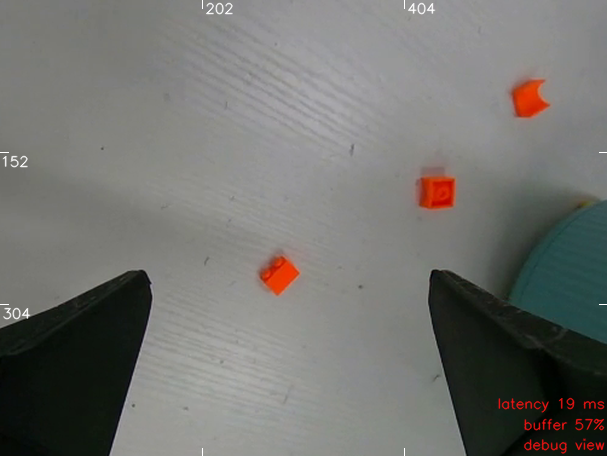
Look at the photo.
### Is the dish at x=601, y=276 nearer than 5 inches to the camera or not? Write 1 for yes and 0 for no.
0

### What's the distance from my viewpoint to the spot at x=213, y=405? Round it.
About 9 inches

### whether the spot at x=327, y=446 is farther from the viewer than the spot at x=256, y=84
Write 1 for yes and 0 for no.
1

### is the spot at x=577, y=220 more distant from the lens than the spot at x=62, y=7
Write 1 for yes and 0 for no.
1

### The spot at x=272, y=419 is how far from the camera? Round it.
About 10 inches

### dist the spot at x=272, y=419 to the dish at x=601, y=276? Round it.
About 7 inches

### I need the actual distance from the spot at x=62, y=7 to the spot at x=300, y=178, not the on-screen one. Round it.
About 5 inches

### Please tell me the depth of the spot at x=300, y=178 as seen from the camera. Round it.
About 9 inches

